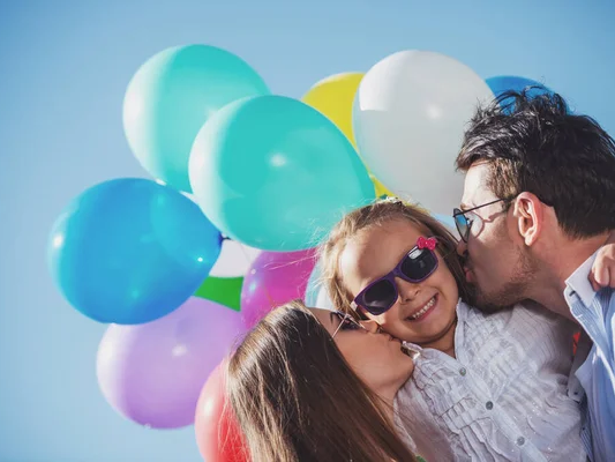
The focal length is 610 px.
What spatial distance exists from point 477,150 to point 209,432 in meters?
1.43

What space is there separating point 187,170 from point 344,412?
185 cm

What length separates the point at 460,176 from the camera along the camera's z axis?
2.49 metres

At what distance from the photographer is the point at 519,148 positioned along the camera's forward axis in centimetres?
180

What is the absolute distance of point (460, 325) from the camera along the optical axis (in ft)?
6.06

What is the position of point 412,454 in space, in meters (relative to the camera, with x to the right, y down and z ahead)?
(0.26, 0.56, 1.53)

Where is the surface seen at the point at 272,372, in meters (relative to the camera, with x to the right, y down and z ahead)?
(-0.09, 0.35, 1.53)

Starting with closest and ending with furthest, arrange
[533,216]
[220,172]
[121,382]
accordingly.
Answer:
1. [533,216]
2. [220,172]
3. [121,382]

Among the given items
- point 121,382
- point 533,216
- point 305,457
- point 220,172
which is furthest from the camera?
point 121,382

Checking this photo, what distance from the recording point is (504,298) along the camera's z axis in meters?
1.84

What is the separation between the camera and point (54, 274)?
2743mm

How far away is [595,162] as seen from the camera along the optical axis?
180 cm

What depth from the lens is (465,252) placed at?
6.43 ft

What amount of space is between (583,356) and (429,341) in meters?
0.44

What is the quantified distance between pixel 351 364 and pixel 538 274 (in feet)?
2.04

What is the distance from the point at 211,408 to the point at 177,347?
28.6 inches

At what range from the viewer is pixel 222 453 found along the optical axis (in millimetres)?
2210

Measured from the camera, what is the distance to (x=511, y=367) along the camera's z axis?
174cm

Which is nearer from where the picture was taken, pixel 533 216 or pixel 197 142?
pixel 533 216

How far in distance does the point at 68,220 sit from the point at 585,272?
2.10m

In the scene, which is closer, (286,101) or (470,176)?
(470,176)

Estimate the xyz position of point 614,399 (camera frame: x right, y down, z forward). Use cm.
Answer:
(76, 42, 152)

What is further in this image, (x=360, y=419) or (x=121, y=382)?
(x=121, y=382)
